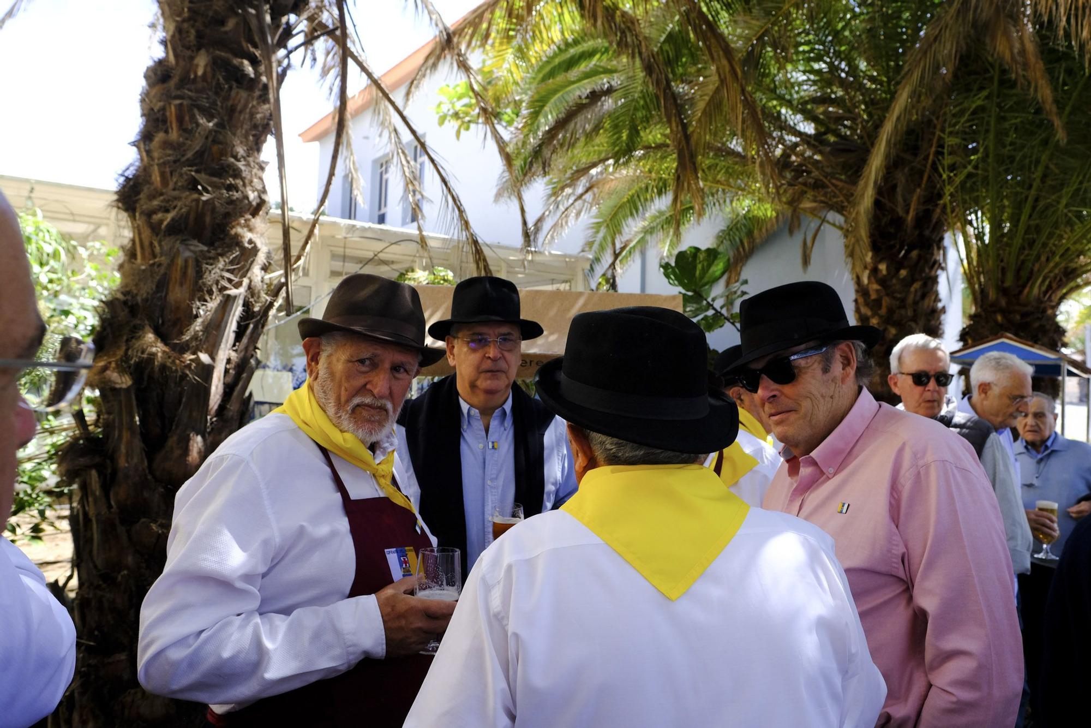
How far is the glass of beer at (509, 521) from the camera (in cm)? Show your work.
Opposite edges: (492, 528), (522, 506)
Actual span ~ 14.7 cm
Span in the image = sqrt((522 - 492)**2 + (528 - 506)**2) = 37 px
Focal length ~ 800 px
Depth = focal length * actual span / span in the image = 800 * 14.7 / 37 = 317.8 cm
